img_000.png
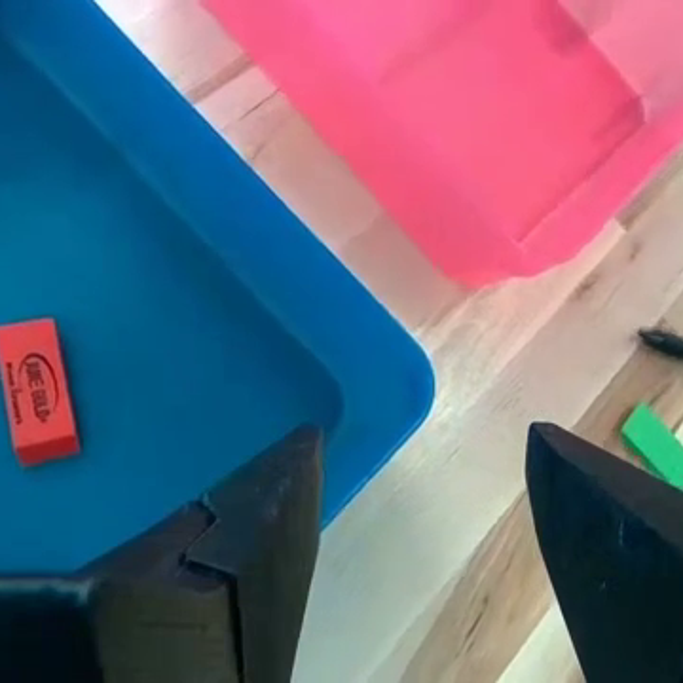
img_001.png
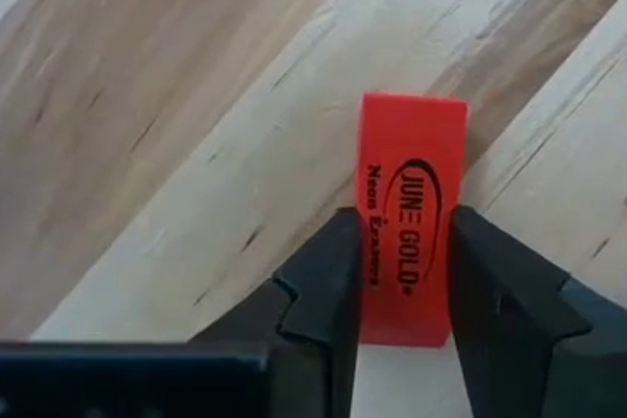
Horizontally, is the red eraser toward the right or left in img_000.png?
left

